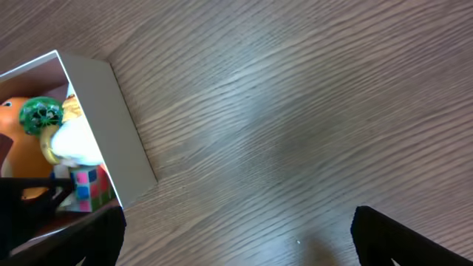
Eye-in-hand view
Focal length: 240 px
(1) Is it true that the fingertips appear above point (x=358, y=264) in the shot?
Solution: Yes
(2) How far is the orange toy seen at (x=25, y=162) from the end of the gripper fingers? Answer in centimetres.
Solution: 35 cm
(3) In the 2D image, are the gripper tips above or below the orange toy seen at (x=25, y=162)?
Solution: Below
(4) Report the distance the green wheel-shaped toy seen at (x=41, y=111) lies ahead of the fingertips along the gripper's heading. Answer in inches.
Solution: 8 in
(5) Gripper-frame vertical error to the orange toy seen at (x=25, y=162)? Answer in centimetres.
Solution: 10 cm down
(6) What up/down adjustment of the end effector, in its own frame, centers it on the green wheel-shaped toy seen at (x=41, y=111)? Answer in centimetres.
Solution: 3 cm down
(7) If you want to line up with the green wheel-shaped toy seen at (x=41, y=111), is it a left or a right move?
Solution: Left
